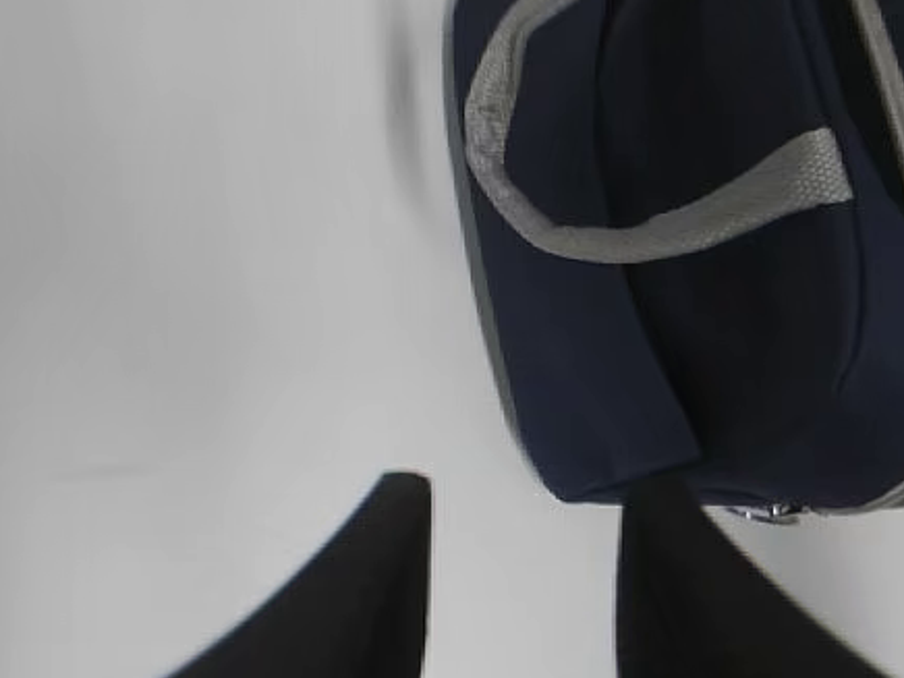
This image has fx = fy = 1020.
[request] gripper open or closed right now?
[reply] open
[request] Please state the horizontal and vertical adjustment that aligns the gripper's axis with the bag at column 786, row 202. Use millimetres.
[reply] Right: 72 millimeters / up: 2 millimeters.
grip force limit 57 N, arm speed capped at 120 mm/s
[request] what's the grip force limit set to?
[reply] The grip force limit is 57 N.
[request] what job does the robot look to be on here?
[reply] It looks to be reaching toward a fabric item on a pale surface, maybe to pick it up or handle it.
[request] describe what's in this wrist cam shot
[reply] A dark navy fabric item that looks like a bag, with grey strap loops, lies on a pale surface, with two dark gripper fingers at the bottom edge.
